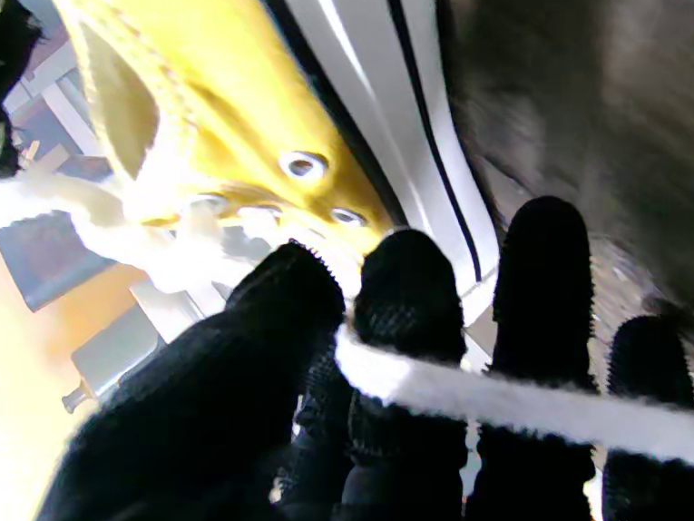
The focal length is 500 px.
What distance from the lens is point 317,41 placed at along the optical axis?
3.10 inches

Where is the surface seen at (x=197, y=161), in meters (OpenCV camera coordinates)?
(-0.029, -0.020, 0.104)

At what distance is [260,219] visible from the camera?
0.119m

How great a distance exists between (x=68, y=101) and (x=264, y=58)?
29.36 inches

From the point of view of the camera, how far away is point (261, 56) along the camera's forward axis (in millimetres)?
81

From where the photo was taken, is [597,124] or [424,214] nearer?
[597,124]

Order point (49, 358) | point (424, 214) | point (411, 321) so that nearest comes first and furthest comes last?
point (411, 321)
point (424, 214)
point (49, 358)

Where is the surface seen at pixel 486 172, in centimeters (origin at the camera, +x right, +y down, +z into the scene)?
(4.0, -2.5, 13.6)

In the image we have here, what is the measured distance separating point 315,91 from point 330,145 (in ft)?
0.042

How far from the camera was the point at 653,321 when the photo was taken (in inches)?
4.05

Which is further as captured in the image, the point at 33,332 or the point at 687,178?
the point at 33,332

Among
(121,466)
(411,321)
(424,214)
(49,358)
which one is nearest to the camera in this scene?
(121,466)

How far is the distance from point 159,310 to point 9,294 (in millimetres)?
180

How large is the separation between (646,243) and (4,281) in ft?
2.190

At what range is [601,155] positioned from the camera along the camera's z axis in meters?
0.086

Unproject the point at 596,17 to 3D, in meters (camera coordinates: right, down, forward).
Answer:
(0.035, -0.034, 0.066)

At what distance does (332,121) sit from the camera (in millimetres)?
92

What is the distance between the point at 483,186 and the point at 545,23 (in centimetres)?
7.2

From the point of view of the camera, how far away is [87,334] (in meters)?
0.552

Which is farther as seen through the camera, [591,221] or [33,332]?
[33,332]

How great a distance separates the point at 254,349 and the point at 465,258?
0.087 m

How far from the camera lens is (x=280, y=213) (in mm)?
117

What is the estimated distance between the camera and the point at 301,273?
89 millimetres
